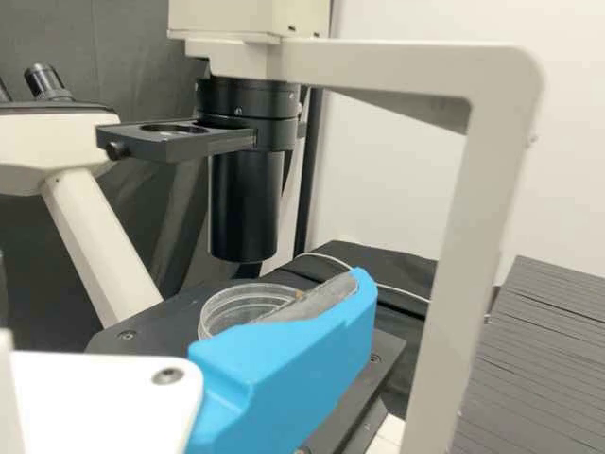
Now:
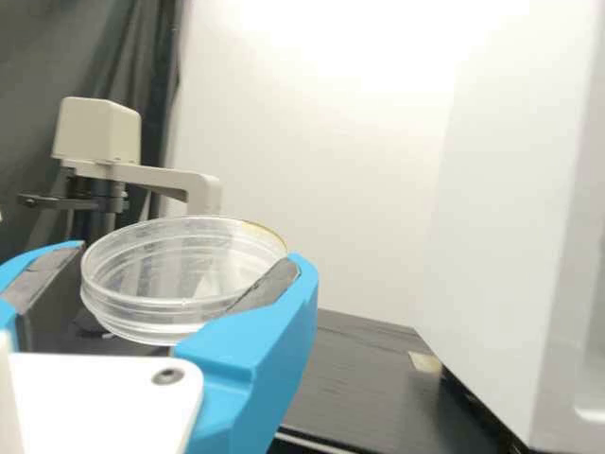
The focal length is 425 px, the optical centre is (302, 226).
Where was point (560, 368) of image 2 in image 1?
out of view
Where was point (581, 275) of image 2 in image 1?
out of view
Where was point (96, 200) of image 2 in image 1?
[252, 127]
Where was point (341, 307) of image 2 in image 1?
[584, 256]
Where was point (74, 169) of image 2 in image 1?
[208, 61]
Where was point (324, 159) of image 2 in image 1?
[581, 23]
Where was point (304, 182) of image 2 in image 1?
[541, 63]
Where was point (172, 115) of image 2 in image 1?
out of view
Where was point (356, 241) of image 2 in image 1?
out of view
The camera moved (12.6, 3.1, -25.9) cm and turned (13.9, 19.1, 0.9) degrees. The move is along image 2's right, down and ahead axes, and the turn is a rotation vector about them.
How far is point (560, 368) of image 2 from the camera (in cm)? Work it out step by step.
Same point in image 1: out of view, so can't triangulate
Estimated depth ≈ 33.0 cm
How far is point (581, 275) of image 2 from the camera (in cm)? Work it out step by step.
Same point in image 1: out of view, so can't triangulate
Estimated depth ≈ 32.1 cm
